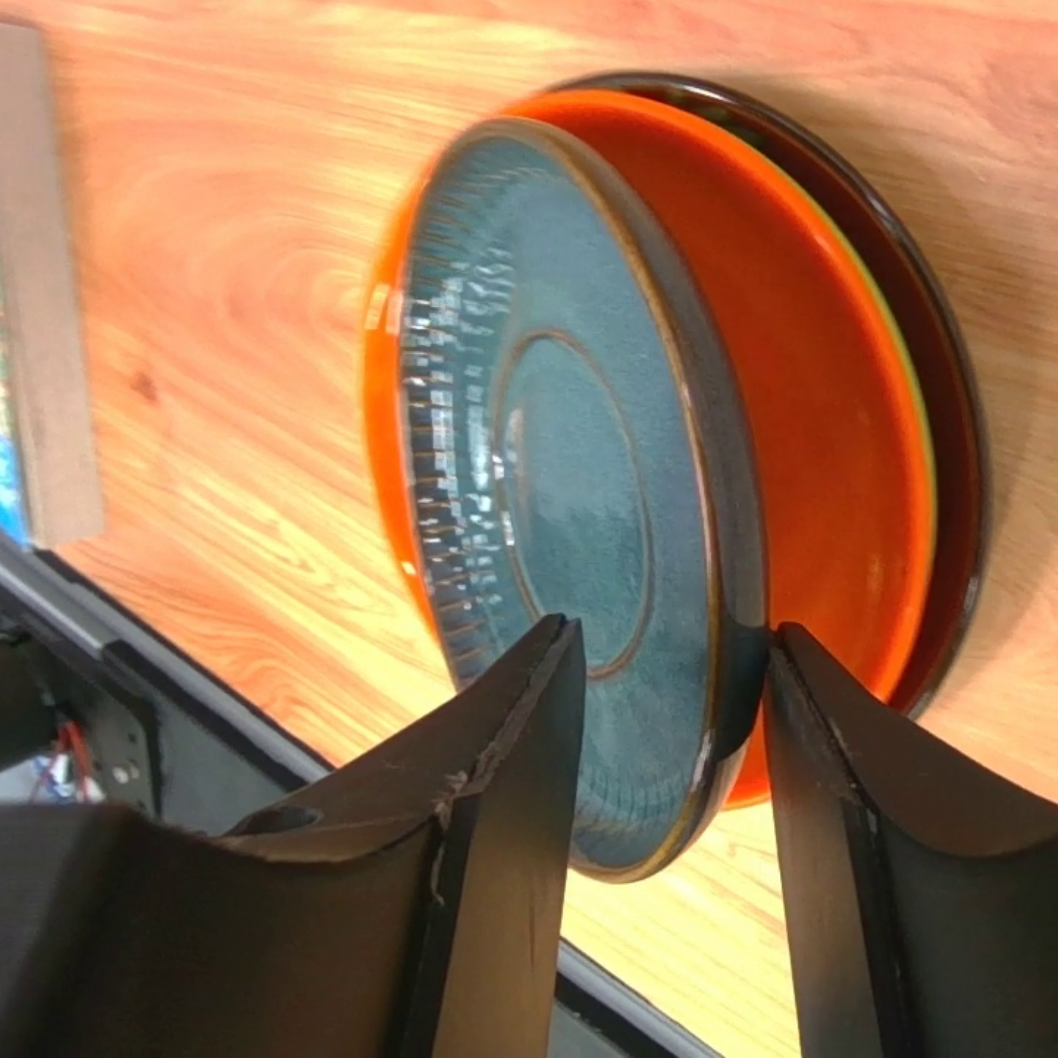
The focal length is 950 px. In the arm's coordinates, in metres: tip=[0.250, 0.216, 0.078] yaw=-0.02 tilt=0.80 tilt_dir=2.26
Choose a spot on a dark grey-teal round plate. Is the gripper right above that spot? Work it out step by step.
Dark grey-teal round plate: pixel (559, 440)
Going straight down, the gripper lands at: (665, 635)
Offset right in the picture ≈ -0.036 m
Offset up in the picture ≈ 0.023 m
Picture right, in the arm's axes = (cos(yaw), sin(yaw)) = (cos(-0.02), sin(-0.02)) = (1.000, -0.020)
Picture up, in the arm's axes = (-sin(yaw), cos(yaw)) = (0.020, 1.000)
Move = offset right × picture right + offset up × picture up = -0.036 × (1.000, -0.020) + 0.023 × (0.020, 1.000) = (-0.036, 0.024) m
New position = tip + move = (0.250, 0.216) + (-0.036, 0.024) = (0.214, 0.240) m
Distance to move = √((-0.036)² + 0.024²) = 0.043 m
Lined up (within 0.02 m)? 0.043 ≥ 0.02, so no
